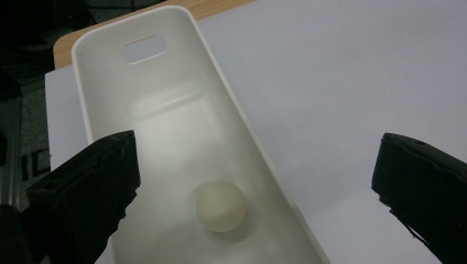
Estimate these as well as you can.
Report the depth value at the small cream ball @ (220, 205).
208 millimetres

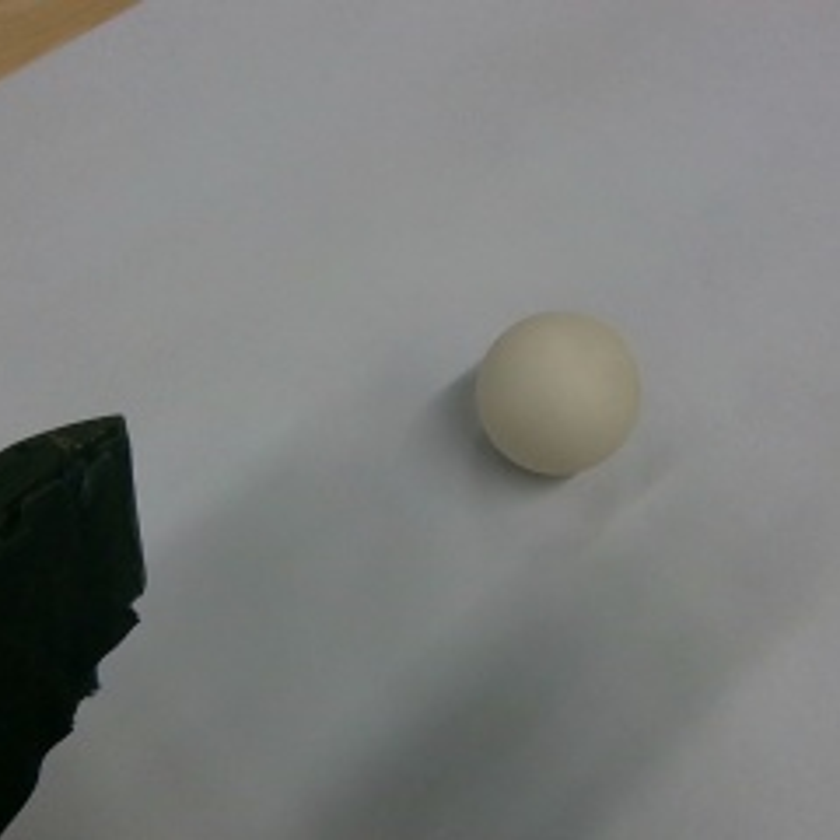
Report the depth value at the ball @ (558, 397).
174 millimetres

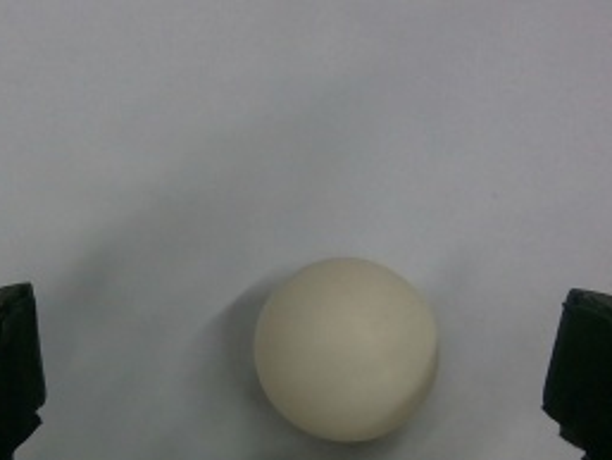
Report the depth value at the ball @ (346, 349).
99 millimetres

